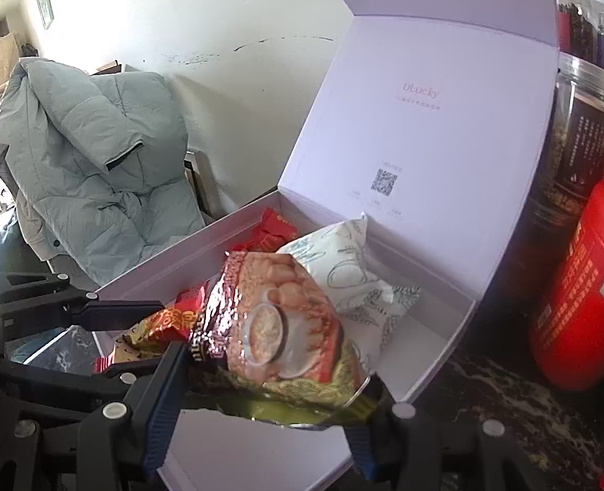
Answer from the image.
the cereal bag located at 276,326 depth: 8.9 centimeters
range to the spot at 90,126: 57.3 centimeters
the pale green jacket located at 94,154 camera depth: 58.0 centimeters
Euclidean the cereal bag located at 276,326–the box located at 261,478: 15.2 centimeters
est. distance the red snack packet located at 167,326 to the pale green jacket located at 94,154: 62.8 centimeters
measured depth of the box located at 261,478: 16.8 centimeters
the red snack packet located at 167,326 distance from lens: 14.9 centimeters
